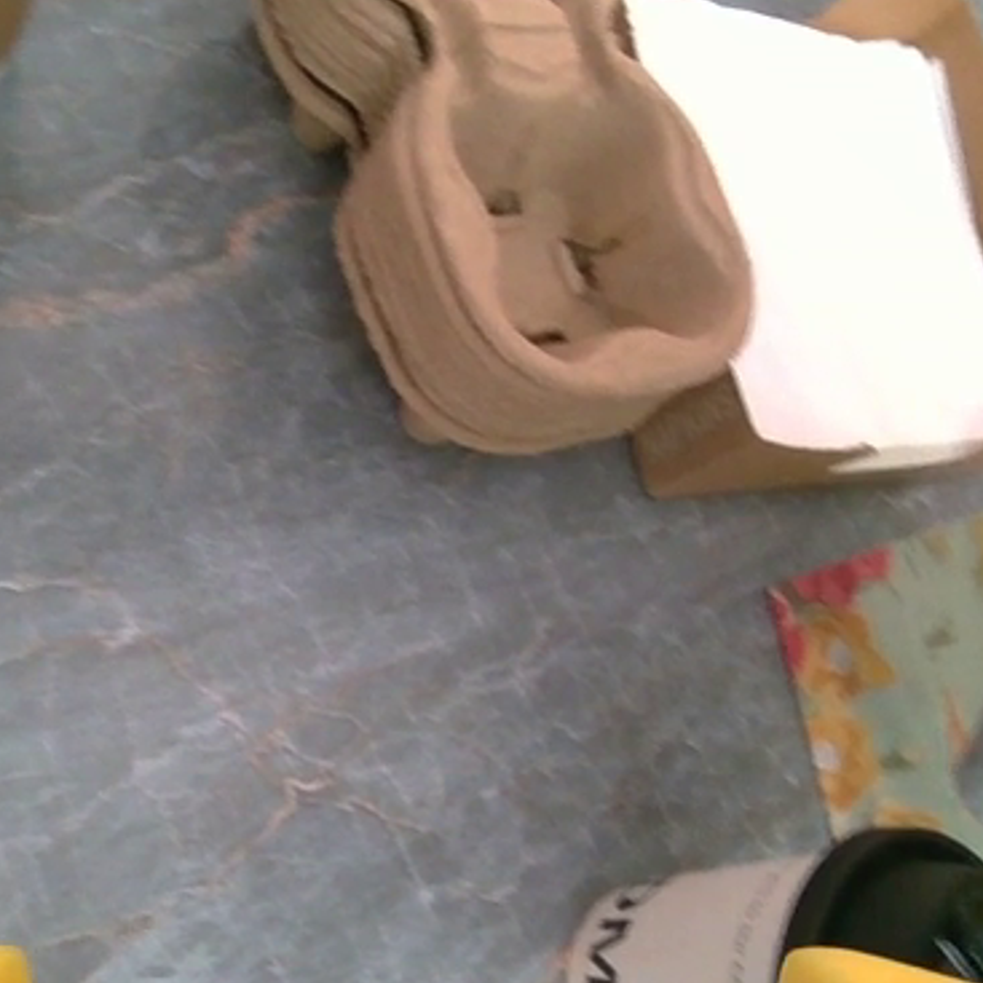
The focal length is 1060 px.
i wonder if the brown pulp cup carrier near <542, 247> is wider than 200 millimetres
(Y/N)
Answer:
N
